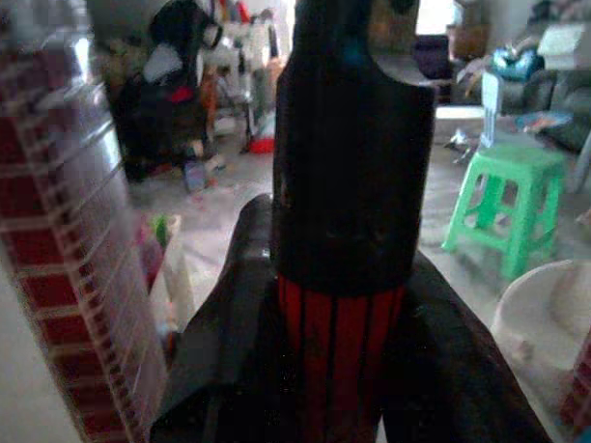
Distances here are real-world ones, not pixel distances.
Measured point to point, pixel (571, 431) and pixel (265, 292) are 42.9 in apart.
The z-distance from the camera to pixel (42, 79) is 13.4 in.
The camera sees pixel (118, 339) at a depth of 18.2 in.
